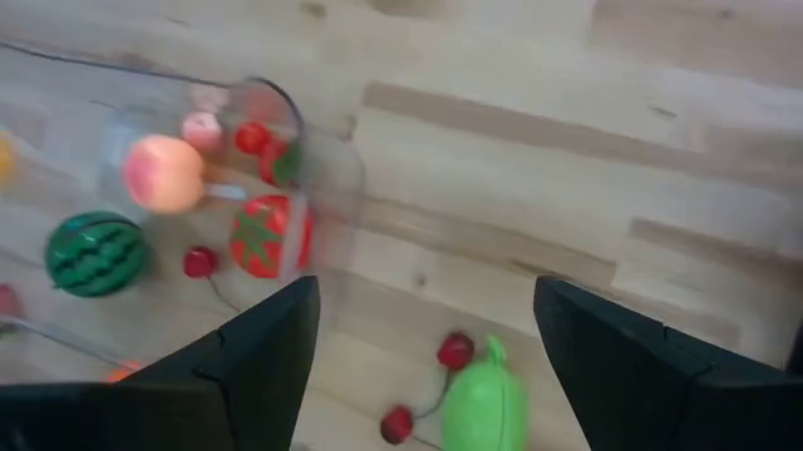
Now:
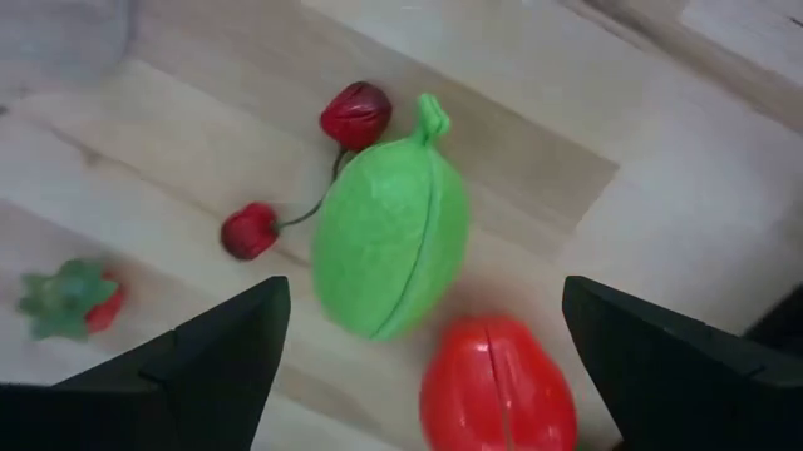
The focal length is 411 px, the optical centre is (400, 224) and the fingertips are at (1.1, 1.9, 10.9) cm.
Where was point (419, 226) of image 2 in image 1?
[499, 413]
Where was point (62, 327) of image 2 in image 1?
out of view
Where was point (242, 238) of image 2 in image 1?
[394, 431]
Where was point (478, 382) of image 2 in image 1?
out of view
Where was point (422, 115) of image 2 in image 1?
[491, 348]
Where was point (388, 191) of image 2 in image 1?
[482, 393]
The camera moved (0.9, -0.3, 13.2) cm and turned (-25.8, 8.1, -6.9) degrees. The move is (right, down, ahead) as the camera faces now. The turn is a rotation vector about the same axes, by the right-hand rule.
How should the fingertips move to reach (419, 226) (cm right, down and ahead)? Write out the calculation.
Same point in image 1: (499, 413)
Lens distortion: small
Without the rotation = (499, 413) rotated by (25.8, -8.1, 6.9) degrees = (422, 220)
Shift in y = 220 - 226 = -6 px, too small to triangulate
Depth by eye ≈ 11.4 cm
Right of the camera = (x - centre x) * depth / focal length = (419 - 400) * 11.4 / 411 = 0.5 cm
Down from the camera = (y - centre y) * depth / focal length = (226 - 224) * 11.4 / 411 = 0.1 cm
Offset = (right, down, depth) - fingertips = (0.5, 0.1, 11.4) - (1.1, 1.9, 10.9) = (-0.6, -1.8, 0.5) cm
Between the fingers? maybe
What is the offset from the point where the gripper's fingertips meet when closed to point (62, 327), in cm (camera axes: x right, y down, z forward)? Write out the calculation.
Same point in image 1: out of view, so can't triangulate
Depth by eye ≈ 17.2 cm
Right of the camera ≈ -14.4 cm
Down from the camera ≈ 4.4 cm
Offset = (right, down, depth) - fingertips = (-14.4, 4.4, 17.2) - (1.1, 1.9, 10.9) = (-15.5, 2.5, 6.3) cm
Between the fingers? no
